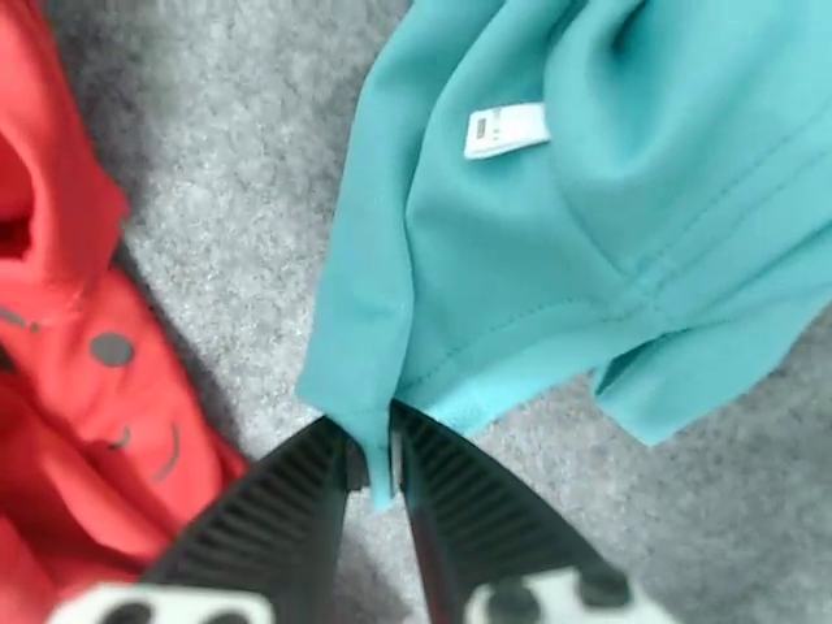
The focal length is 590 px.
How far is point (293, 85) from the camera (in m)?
0.137
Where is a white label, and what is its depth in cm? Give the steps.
Location: (507, 129)
Edge pixels: (467, 137), (545, 122)
Apparent size = √((545 - 467)² + (137 - 122)²) = 79 px
Actual size ≈ 1.7 cm
Distance from the camera = focal length × actual size / apparent size = 590 × 1.7 / 79 = 12.7 cm
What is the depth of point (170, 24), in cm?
13.4
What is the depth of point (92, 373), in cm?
14.5
